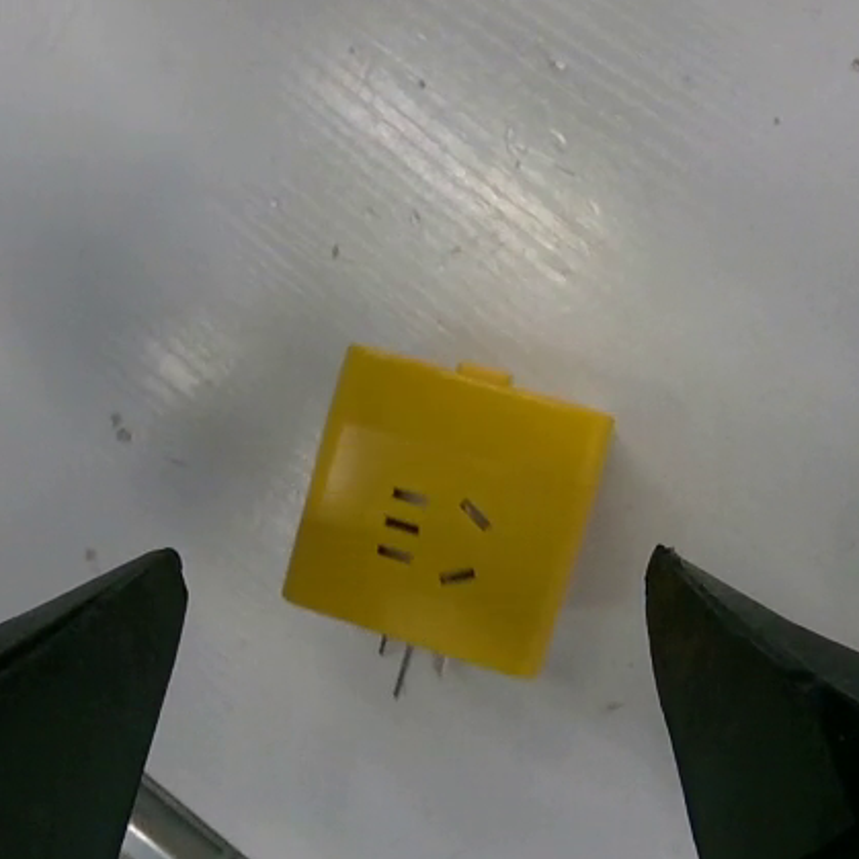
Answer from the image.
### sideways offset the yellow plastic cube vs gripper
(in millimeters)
7 millimeters right

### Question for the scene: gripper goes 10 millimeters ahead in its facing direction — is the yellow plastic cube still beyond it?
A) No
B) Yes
B

